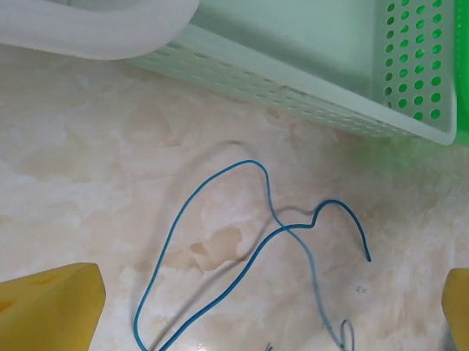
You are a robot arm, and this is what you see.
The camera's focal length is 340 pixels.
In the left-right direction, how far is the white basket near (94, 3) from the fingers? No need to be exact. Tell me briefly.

8 centimetres left, roughly.

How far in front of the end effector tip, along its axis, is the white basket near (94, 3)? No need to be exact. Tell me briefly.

Looks like 10 centimetres.

